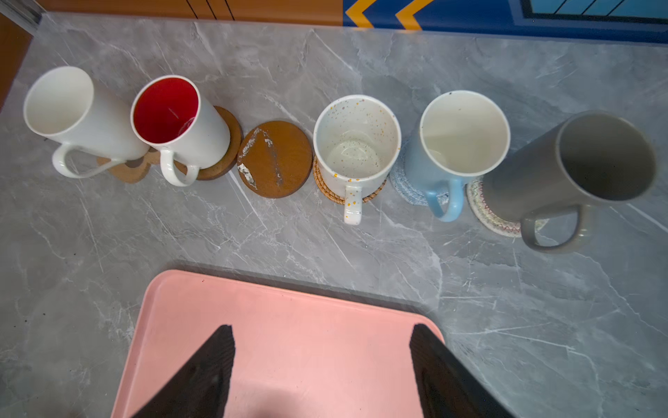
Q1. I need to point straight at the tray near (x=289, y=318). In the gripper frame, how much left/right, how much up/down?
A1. Left 4.4cm, down 17.0cm.

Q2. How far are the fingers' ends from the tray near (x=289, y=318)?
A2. 22.7cm.

